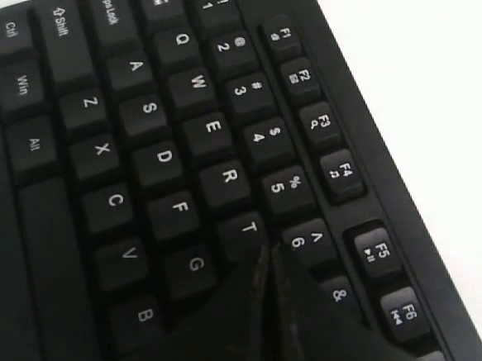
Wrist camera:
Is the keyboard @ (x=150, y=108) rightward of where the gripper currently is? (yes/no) no
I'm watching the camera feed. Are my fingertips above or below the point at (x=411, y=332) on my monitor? above
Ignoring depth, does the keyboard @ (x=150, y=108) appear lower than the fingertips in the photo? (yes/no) no
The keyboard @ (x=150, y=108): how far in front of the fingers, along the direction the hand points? around 0.042 m
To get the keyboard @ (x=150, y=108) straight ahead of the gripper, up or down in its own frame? up
